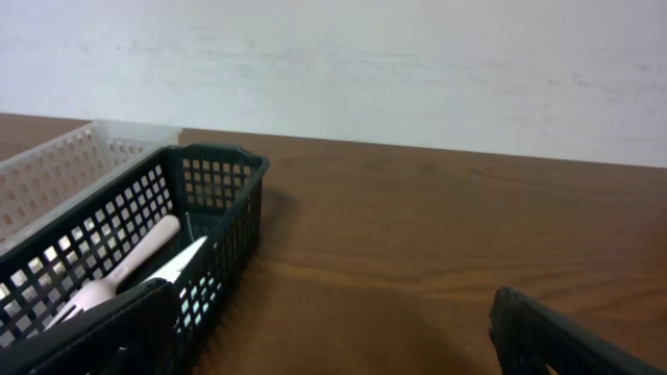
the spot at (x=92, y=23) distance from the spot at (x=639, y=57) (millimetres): 843
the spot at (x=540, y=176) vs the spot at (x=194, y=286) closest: spot at (x=194, y=286)
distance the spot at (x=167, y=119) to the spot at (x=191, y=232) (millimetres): 340
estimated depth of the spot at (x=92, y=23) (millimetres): 551
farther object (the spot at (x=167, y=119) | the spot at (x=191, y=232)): spot at (x=167, y=119)
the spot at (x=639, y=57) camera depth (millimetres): 481
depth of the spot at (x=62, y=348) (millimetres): 59
